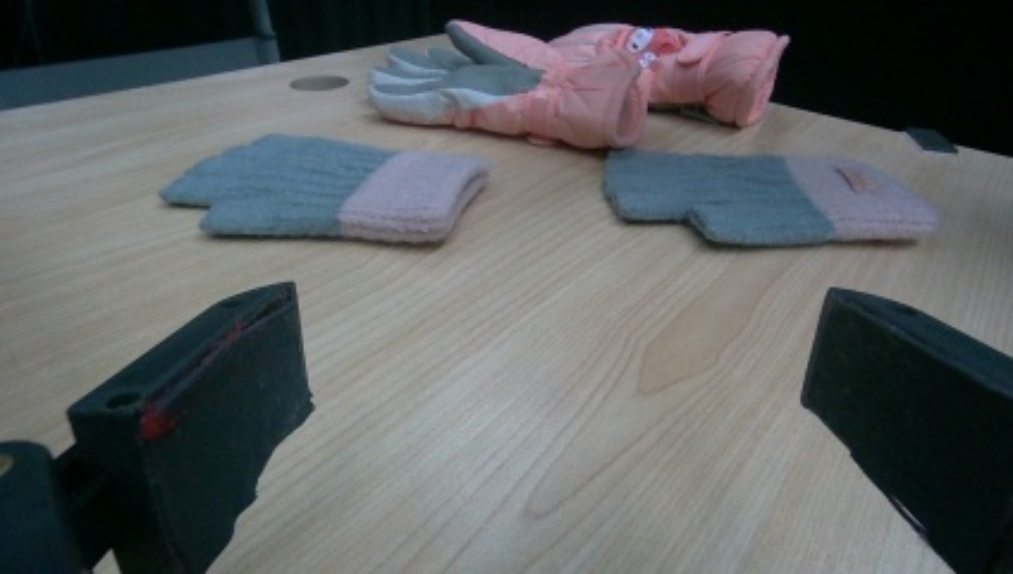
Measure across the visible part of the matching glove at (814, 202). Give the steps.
True span: about 16.1 cm
Endpoints: (607, 195), (929, 206)
Span in pixels = sqrt((929 - 607)^2 + (206 - 195)^2) = 322 px
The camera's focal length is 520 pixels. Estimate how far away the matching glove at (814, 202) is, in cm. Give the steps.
Distance from the camera = focal length * true span / span in pixels = 520 * 16.1 / 322 = 26.0 cm
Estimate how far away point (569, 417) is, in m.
0.164
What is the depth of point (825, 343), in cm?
8.4
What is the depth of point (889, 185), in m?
0.279
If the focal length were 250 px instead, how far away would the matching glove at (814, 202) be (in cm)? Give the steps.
Distance from the camera = focal length * true span / span in pixels = 250 * 16.1 / 322 = 12.5 cm
